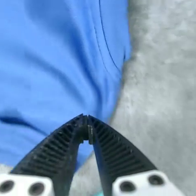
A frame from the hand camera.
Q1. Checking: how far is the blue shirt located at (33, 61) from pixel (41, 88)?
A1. 2.5 centimetres.

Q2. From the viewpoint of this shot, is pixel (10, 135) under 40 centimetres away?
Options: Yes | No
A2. Yes

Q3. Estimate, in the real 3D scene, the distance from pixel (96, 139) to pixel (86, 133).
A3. 1.9 centimetres.

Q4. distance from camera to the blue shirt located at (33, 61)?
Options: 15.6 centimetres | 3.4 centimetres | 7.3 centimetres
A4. 15.6 centimetres

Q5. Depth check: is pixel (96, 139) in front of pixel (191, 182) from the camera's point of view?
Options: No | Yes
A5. Yes

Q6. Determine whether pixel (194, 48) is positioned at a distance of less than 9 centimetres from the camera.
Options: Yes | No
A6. No

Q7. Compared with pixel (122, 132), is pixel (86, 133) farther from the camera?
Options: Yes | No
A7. No

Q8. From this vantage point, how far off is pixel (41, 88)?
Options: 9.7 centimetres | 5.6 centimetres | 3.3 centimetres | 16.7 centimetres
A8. 16.7 centimetres

